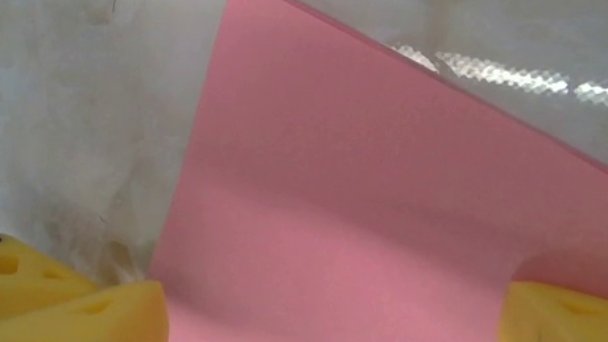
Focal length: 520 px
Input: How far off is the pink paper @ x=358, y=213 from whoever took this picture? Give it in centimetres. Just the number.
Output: 10.8
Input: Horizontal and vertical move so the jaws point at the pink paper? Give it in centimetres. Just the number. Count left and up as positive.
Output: (-0.4, +0.6)
